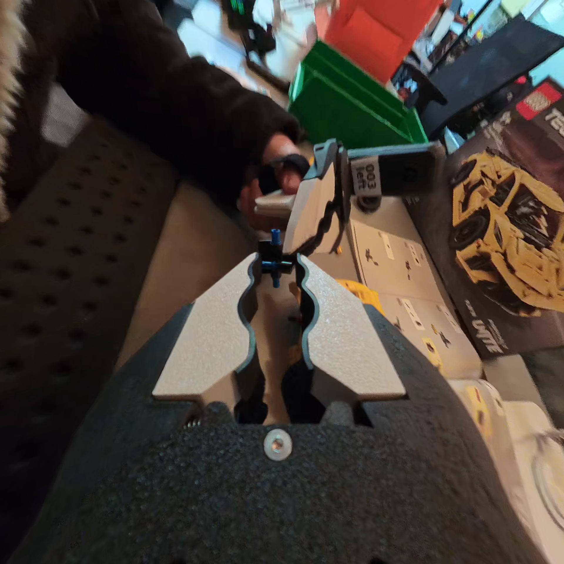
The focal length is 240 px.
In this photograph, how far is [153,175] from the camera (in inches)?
9.88

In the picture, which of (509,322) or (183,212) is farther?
(509,322)

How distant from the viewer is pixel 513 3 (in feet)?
12.427

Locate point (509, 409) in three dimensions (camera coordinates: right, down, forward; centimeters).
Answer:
(35.8, 20.1, 37.3)

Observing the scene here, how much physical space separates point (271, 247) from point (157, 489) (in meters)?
0.118

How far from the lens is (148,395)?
0.207 feet

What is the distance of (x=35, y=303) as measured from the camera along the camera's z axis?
0.160m

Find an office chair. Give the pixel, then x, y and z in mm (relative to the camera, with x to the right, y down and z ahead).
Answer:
[488,61], at (863, -923, 989)

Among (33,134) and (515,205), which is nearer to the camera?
(33,134)

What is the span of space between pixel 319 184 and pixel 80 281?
0.626 feet

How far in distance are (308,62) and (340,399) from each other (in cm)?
69.1

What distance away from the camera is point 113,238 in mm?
203

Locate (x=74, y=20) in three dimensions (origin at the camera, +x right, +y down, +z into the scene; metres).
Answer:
(-0.170, -0.214, 0.194)

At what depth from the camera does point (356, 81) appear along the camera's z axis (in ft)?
1.792

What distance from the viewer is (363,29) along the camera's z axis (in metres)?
0.725

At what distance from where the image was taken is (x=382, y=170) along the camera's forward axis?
231mm

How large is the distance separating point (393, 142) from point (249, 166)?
1.125 feet

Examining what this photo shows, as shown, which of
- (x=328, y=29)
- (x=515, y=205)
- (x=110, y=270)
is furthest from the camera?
(x=328, y=29)
